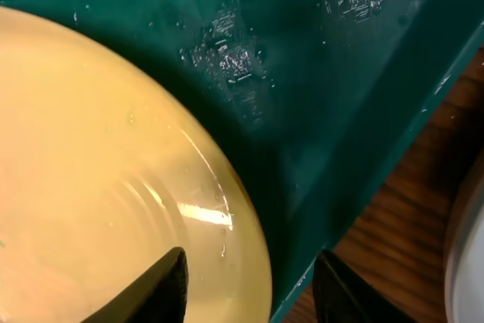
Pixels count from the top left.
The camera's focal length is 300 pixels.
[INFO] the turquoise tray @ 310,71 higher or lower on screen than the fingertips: Higher
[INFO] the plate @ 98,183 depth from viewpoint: 0.123 metres
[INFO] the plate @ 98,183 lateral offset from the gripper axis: Left: 0.062 metres
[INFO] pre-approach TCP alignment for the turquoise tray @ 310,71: Right: 0.020 metres, up: 0.055 metres
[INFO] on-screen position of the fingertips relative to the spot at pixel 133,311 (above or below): Above
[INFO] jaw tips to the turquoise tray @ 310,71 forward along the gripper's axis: 0.030 metres
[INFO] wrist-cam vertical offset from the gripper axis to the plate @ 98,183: Up: 0.009 metres
